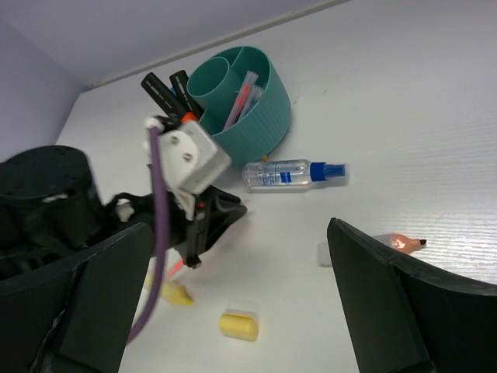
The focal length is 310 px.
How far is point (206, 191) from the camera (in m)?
0.269
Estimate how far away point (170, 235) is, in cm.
27.5
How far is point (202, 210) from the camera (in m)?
0.271
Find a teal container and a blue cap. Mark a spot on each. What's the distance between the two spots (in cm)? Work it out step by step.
Teal container: pixel (265, 120), depth ≈ 36.6 cm
Blue cap: pixel (321, 171), depth ≈ 35.3 cm
Gap in the image plane ≈ 8.9 cm
Depth gap = 36.6 − 35.3 = 1.3 cm
Straight-line distance = √(gap in the image plane² + depth gap²) = √(8.9² + 1.3²) = 9.0 cm
